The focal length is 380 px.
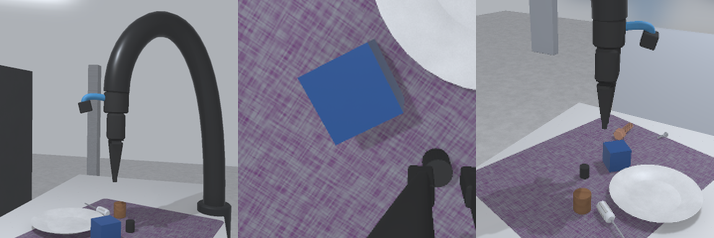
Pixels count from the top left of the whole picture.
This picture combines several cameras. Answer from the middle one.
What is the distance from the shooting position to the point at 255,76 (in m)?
0.28

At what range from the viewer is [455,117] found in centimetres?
26.6

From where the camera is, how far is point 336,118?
0.23 meters

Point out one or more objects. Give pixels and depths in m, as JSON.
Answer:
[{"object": "cap", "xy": [439, 165], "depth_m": 0.252}, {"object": "block", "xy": [354, 92], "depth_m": 0.224}]

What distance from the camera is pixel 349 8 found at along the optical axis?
0.846ft

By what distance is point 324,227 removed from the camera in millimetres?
302

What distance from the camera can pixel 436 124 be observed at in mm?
269

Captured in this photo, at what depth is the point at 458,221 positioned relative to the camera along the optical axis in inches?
11.25
